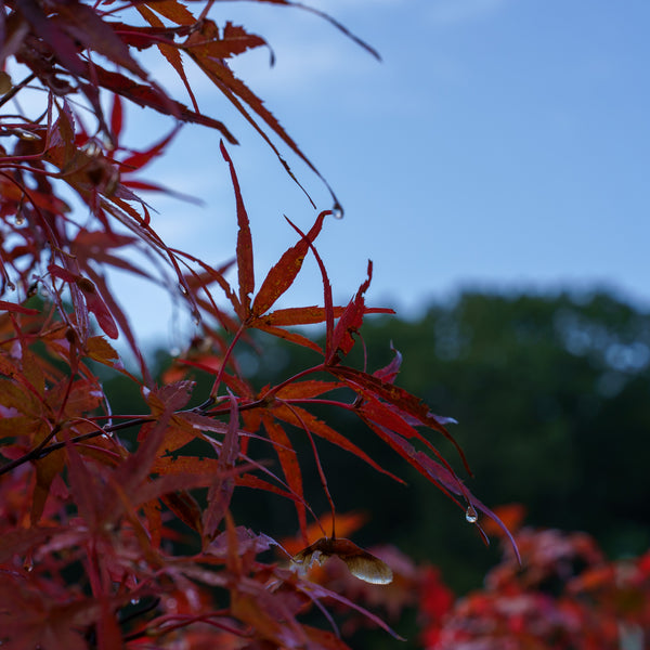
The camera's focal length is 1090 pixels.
Question: Is the maple seed more than 0.9 in wide, edge to edge? Yes or no?
Answer: No

Question: What is the longest measurement of the maple seed, in inches?
Answer: 1.2 in

Question: Edge to edge, how wide is the orange leaf at (285, 271), in inches?
Answer: 0.3 in

Question: Roughly how far is the maple seed at (349, 556) from the orange leaf at (285, 271) in the actual scene, in inches?
Answer: 3.8 in

